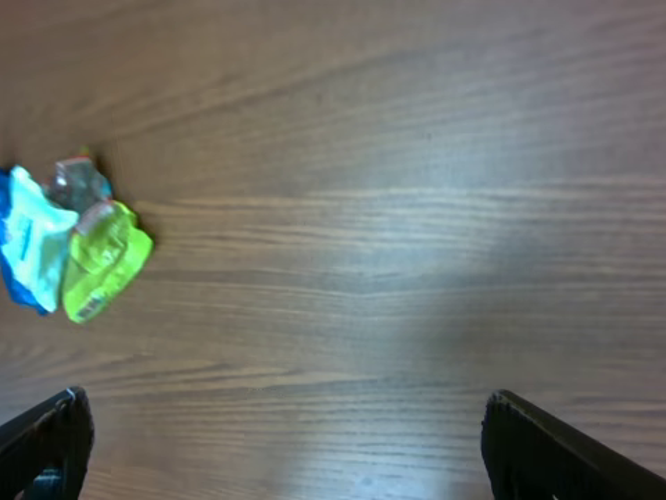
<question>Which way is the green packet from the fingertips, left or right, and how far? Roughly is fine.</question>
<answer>left: 18 cm</answer>
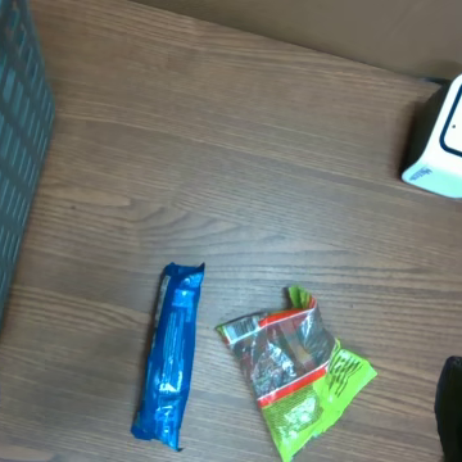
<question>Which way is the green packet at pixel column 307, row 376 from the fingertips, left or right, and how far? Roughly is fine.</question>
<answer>right: 10 cm</answer>
